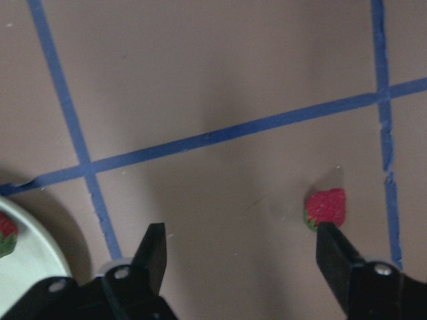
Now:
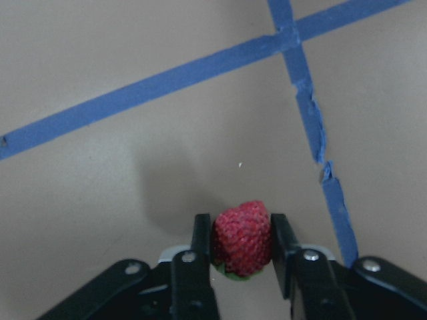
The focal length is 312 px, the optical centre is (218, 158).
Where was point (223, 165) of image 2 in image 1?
[329, 166]
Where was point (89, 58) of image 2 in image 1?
[266, 94]
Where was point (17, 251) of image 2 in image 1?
[198, 200]
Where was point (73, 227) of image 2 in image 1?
[234, 190]
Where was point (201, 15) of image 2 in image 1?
[335, 77]
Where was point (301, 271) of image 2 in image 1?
on the gripper
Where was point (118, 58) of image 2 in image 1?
[283, 96]
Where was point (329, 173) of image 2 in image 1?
[391, 179]
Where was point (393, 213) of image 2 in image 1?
[426, 209]
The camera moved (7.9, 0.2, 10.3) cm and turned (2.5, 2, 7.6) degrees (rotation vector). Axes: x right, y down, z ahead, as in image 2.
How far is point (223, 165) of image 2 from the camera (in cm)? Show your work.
Same point in image 1: (329, 166)
Lens distortion: small
Without the rotation = (329, 166) rotated by (-2.5, -2, -7.6) degrees = (318, 166)
Disparity in x = 318 - 223 = 95 px
Pixels from centre = 318 - 218 = 100 px
Depth = (focal length * move right - pixels from centre * move ahead) / disparity = (312 * 7.9 - 100 * 10.3) / 95 = (2464.8 - 1030) / 95 = 1434.8 / 95 = 15.1 cm
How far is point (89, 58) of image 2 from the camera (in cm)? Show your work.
Same point in image 1: (266, 94)
Lens distortion: small
Without the rotation = (266, 94) rotated by (-2.5, -2, -7.6) degrees = (247, 103)
Disparity in x = 247 - 89 = 158 px
Pixels from centre = 247 - 218 = 29 px
Depth = (focal length * move right - pixels from centre * move ahead) / disparity = (312 * 7.9 - 29 * 10.3) / 158 = (2464.8 - 298.7) / 158 = 2166.1 / 158 = 13.7 cm
